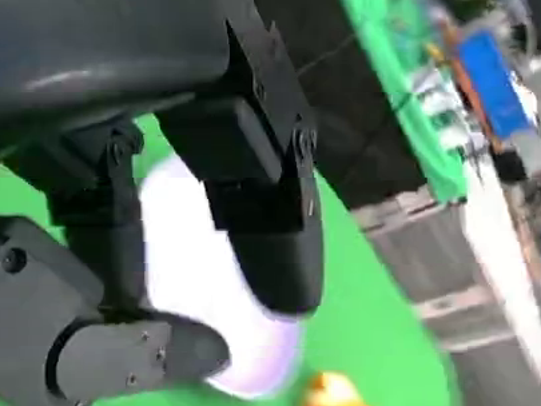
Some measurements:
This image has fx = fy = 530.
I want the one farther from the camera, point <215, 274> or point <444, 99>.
point <444, 99>

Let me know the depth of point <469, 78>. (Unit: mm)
1156

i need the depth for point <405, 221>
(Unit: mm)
1249

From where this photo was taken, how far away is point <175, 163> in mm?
411

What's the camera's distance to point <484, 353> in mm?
3218

